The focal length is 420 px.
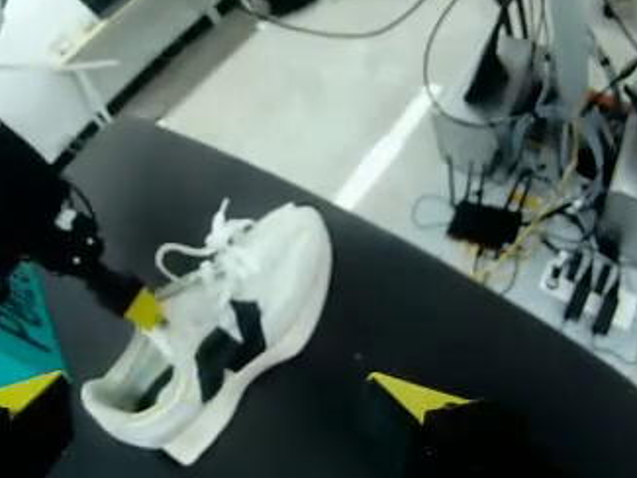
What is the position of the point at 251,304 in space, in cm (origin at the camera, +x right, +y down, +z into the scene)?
(-5.7, 5.7, 35.4)

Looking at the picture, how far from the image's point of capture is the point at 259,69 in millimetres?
2380

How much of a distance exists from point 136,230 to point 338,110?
55.57 inches

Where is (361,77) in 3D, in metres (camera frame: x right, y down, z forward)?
(0.237, -0.773, 1.908)

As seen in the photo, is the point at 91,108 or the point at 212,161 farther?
the point at 91,108

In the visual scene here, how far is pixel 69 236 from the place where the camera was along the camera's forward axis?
0.21 metres

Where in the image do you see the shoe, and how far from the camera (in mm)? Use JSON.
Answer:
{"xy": [247, 310], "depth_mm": 350}

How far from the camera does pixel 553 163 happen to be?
1.07 metres

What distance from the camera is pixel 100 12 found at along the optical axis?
226.8 cm

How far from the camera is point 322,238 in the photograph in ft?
1.28

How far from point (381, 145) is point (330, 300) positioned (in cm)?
128.7

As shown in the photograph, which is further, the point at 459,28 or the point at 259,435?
the point at 459,28

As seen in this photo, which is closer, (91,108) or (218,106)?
(218,106)

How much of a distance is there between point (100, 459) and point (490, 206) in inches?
42.57

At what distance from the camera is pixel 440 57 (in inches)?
68.98

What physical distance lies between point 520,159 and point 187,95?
227.6 centimetres

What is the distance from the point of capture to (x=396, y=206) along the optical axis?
1.41 meters

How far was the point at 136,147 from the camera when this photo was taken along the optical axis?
0.77m
